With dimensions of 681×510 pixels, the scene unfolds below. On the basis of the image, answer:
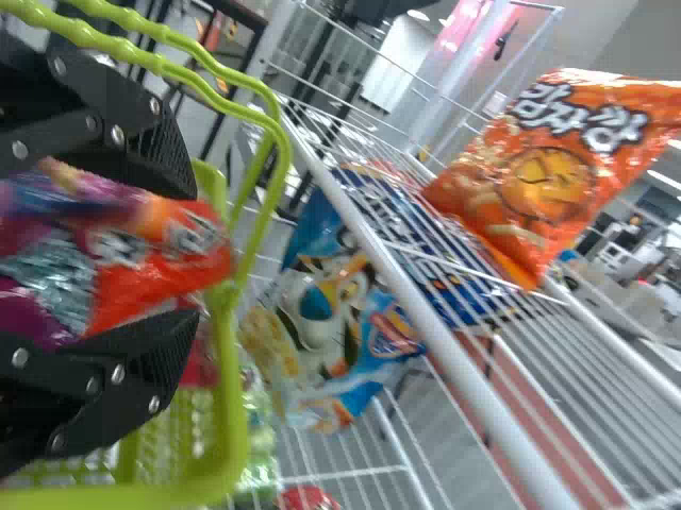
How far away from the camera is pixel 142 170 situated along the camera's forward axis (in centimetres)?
14.4

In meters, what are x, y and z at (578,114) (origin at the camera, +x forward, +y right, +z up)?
(0.369, 0.207, 0.123)

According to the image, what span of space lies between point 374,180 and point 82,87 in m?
0.419

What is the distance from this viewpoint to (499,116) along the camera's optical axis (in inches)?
16.32

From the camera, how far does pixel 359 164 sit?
1.768ft

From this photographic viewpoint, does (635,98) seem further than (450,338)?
Yes

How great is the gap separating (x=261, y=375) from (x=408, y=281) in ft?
1.066

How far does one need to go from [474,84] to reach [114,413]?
7.579ft

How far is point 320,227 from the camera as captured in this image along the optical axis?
50.3cm

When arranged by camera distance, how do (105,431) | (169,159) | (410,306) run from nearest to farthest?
1. (105,431)
2. (169,159)
3. (410,306)

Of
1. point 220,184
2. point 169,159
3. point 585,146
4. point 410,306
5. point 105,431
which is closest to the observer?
point 105,431

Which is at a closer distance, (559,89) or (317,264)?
(559,89)

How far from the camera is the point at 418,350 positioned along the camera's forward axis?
398 mm

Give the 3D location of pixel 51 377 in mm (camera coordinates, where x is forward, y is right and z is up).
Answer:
(103, -73, -31)

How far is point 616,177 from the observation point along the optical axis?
34.7cm

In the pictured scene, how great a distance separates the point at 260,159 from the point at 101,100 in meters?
0.214

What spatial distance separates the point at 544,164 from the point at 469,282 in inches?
4.89

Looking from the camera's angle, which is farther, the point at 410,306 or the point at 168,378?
the point at 410,306

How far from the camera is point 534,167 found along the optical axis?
1.181 feet

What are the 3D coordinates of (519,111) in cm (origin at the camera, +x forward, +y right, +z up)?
(40.5, 16.9, 13.8)

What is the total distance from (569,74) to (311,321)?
0.366 meters

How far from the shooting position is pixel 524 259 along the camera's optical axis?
34.4 cm

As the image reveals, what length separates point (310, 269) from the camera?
19.67 inches
